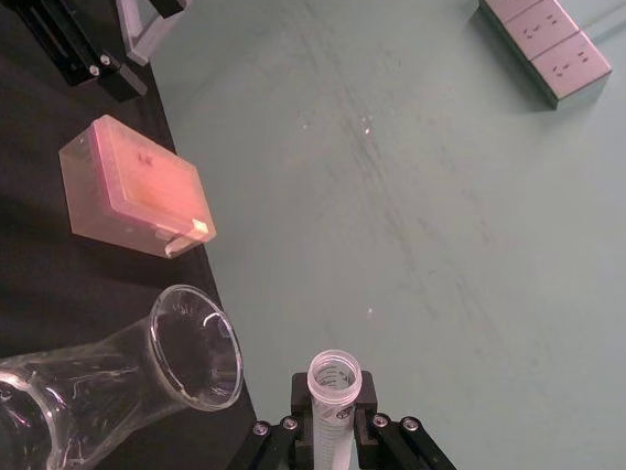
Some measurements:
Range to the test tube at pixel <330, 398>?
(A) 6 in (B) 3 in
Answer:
(A) 6 in
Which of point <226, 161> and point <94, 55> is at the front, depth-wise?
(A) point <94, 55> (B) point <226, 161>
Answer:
(A) point <94, 55>
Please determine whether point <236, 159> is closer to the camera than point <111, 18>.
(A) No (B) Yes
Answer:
(A) No
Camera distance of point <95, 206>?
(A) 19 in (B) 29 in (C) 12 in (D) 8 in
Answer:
(C) 12 in
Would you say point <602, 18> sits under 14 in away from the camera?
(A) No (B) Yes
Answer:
(A) No
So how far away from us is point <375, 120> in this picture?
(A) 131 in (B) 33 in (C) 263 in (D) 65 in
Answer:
(B) 33 in
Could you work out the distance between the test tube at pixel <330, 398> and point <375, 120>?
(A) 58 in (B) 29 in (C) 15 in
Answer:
(B) 29 in
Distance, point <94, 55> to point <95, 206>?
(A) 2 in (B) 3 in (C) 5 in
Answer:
(C) 5 in
